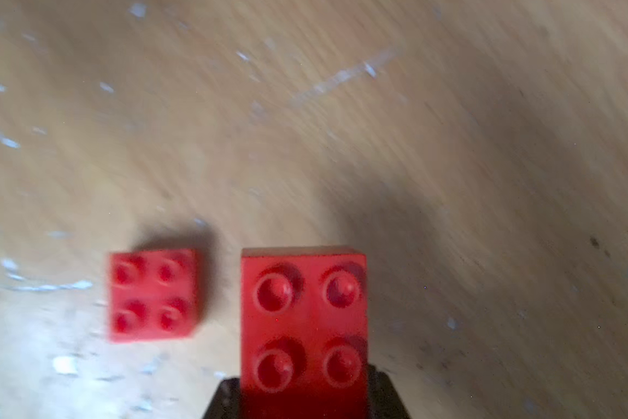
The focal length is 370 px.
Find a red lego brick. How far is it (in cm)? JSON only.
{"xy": [303, 290], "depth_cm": 8.4}
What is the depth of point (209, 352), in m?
0.156
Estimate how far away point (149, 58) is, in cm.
17.2
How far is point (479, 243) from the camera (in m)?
0.170
